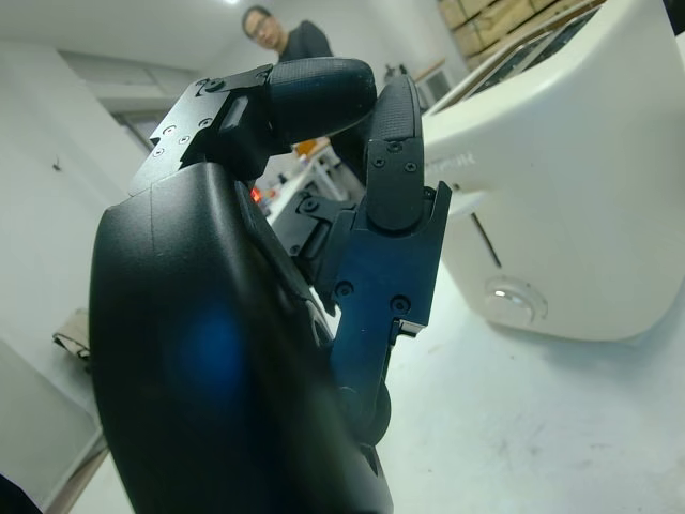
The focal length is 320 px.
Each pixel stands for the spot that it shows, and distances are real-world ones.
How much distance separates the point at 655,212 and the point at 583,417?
121 mm

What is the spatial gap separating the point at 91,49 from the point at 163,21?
1.888 ft

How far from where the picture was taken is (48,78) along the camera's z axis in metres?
1.928

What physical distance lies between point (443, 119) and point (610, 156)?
8.5cm

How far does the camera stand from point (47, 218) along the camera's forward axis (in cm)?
158.6

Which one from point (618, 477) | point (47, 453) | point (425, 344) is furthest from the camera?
point (47, 453)

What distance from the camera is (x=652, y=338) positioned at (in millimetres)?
185

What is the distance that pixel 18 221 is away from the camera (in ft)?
4.837

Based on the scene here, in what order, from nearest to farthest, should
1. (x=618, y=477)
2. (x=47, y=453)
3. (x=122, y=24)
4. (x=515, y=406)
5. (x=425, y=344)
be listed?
1. (x=618, y=477)
2. (x=515, y=406)
3. (x=425, y=344)
4. (x=47, y=453)
5. (x=122, y=24)

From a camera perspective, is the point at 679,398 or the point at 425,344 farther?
the point at 425,344

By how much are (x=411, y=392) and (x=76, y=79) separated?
286.6 centimetres

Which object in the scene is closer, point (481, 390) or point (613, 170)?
point (613, 170)

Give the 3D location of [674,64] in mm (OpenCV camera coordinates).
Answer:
(221, -119, 195)

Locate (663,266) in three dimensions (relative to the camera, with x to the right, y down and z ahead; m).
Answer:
(0.185, 0.010, 0.175)

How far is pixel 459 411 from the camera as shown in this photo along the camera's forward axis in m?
0.226

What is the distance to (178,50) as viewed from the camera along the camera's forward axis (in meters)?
2.853

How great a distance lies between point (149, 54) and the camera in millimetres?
2685

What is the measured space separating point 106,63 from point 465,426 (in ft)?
10.745

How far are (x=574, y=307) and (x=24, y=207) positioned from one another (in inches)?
83.95

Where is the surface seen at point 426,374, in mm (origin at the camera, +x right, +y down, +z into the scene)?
(78, 105, 267)

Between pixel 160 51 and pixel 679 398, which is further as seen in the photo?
pixel 160 51

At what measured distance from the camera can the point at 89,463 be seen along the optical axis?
126.6 cm

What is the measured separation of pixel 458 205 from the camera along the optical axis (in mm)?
179
